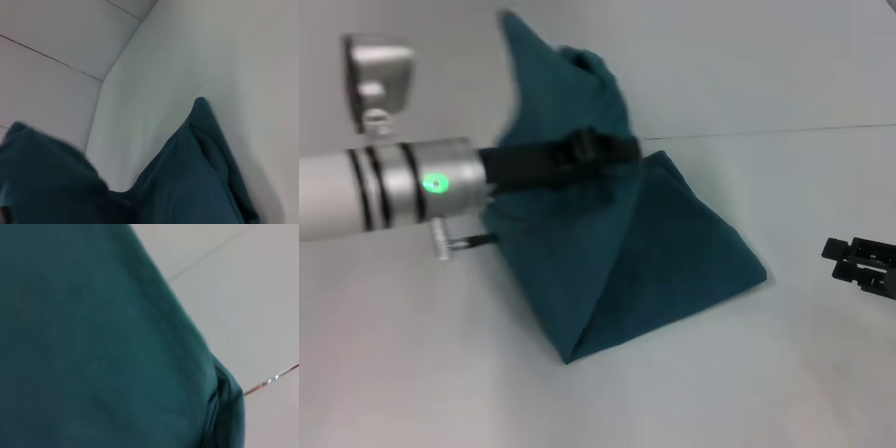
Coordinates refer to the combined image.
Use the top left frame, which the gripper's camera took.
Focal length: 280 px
> As seen in the photo, which lies farther from the camera: pixel column 263, row 213 or the blue shirt located at column 196, row 178?
The blue shirt located at column 196, row 178.
> the depth at pixel column 171, row 57? No need to be exact. Spell it out.
Sixty-six centimetres.
> How much more remote from the camera is pixel column 146, row 35 than pixel column 241, row 150? No need to be exact. Spell it out.
Sixty-one centimetres.
> Pixel column 285, row 52 — depth? No need to be exact. Spell it out.
Thirty-three centimetres.
> What's the depth to pixel column 214, row 178? No need to be exact. Spell it out.
Thirty-four centimetres.
